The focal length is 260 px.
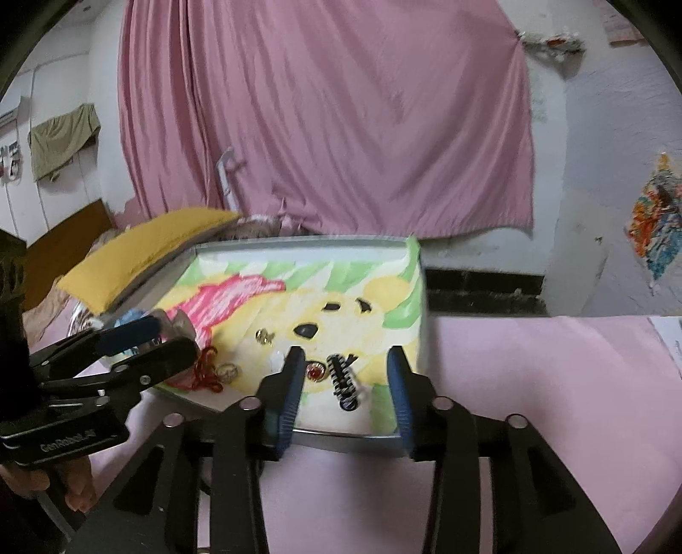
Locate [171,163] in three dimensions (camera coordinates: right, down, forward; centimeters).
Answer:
(-109.2, -79.1, 126.3)

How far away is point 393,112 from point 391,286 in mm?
1005

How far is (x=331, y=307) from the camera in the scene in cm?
26.0

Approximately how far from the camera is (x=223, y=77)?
0.94 m

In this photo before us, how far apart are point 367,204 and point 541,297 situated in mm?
1154

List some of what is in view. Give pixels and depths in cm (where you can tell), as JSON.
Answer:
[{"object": "red-stoned ring", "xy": [316, 373]}, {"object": "black-and-white striped hair clip", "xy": [343, 382], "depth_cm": 17.8}, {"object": "pink curtain", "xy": [324, 115], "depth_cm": 101.1}, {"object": "gold earring", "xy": [264, 337], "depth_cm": 23.0}, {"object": "yellow cushion", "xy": [145, 256], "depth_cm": 52.1}]

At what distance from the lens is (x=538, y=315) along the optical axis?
3.853 ft

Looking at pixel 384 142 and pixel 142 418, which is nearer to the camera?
pixel 142 418

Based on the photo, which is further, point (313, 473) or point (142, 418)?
point (142, 418)

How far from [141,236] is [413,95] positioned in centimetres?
113.2

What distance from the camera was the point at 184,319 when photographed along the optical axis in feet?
0.62

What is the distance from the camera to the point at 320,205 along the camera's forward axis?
1293 millimetres

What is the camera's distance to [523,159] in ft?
2.83

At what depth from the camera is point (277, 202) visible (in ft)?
4.29

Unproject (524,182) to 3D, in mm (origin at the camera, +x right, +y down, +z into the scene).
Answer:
(836, -484, 918)

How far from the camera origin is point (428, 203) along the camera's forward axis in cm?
113.4

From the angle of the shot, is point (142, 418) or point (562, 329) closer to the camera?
point (142, 418)

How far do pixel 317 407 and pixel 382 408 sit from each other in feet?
0.15
